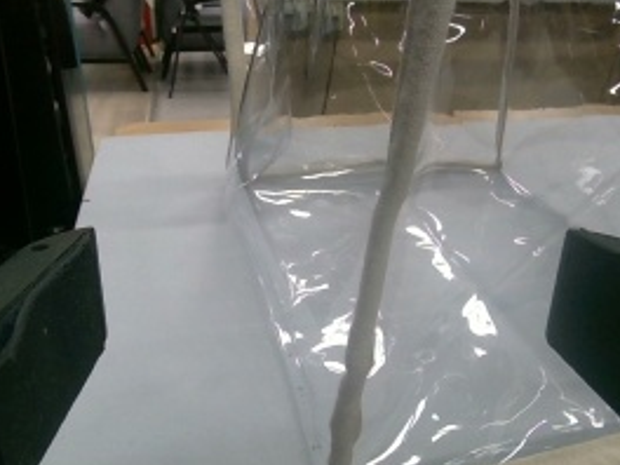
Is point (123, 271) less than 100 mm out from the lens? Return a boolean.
False

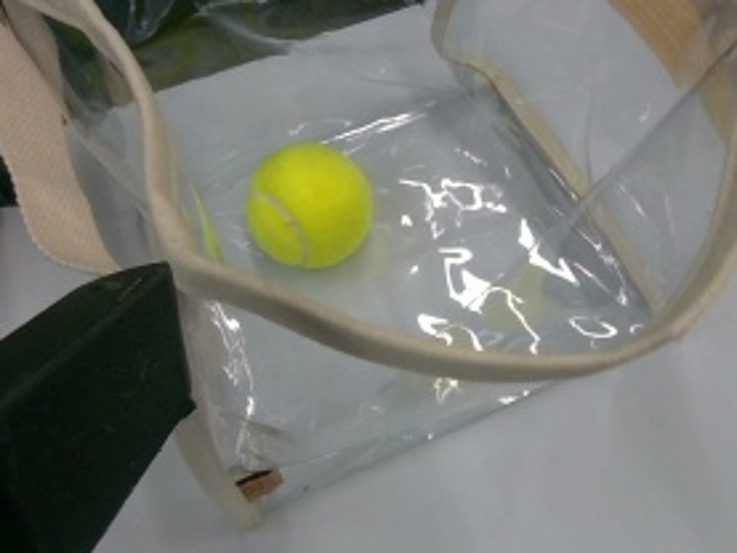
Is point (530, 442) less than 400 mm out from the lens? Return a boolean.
True

